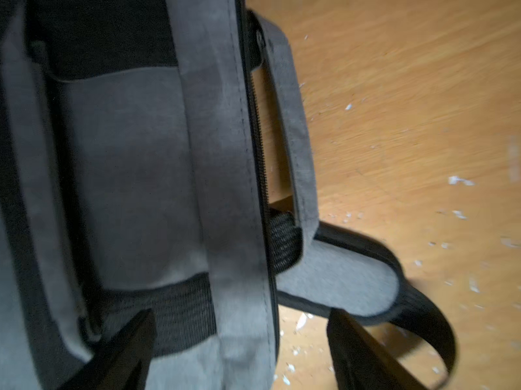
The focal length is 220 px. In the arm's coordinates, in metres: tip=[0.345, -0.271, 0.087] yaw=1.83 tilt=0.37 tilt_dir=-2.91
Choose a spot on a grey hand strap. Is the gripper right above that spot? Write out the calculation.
Grey hand strap: pixel (274, 42)
Going straight down, the gripper lands at: (231, 257)
Gap right in the picture ≈ 0.027 m
Gap up in the picture ≈ 0.133 m
Picture right, in the arm's axes = (cos(yaw), sin(yaw)) = (cos(1.83), sin(1.83)) = (-0.256, 0.967)
Picture up, in the arm's axes = (-sin(yaw), cos(yaw)) = (-0.967, -0.256)
Move = gap right × picture right + gap up × picture up = 0.027 × (-0.256, 0.967) + 0.133 × (-0.967, -0.256) = (-0.136, -0.008) m
Goal = tip + move = (0.345, -0.271) + (-0.136, -0.008) = (0.209, -0.279) m
Length of the move = √((-0.136)² + (-0.008)²) = 0.136 m
Lined up (within 0.02 m)? 0.136 ≥ 0.02, so no
